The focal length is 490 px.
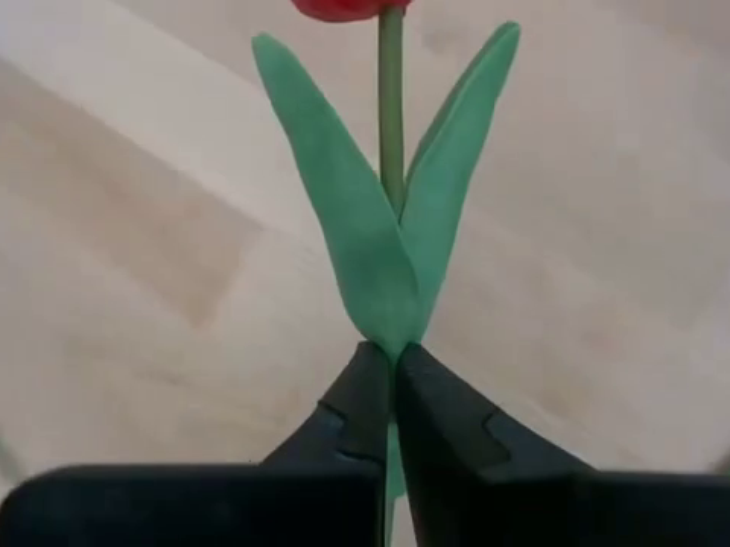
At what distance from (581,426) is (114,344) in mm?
178

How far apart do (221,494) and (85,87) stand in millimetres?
224

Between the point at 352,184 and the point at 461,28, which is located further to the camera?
the point at 461,28

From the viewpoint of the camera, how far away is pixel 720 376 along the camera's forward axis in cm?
16.9

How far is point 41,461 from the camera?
0.189 meters

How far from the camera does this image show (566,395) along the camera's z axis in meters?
0.173

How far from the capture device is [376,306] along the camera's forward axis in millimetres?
111

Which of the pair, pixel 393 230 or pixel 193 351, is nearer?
pixel 393 230

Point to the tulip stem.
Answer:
[388,91]

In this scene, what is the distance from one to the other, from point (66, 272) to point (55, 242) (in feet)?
0.046

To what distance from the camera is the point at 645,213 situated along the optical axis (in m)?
0.177

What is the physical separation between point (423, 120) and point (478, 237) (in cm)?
5.0

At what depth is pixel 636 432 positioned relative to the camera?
6.69 inches

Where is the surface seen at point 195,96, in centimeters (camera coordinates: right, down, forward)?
(-7.0, -7.3, 19.9)

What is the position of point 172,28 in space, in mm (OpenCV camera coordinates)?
(-81, -104, 203)

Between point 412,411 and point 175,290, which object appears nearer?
point 412,411

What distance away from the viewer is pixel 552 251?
7.05 inches

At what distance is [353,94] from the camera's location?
19.3cm
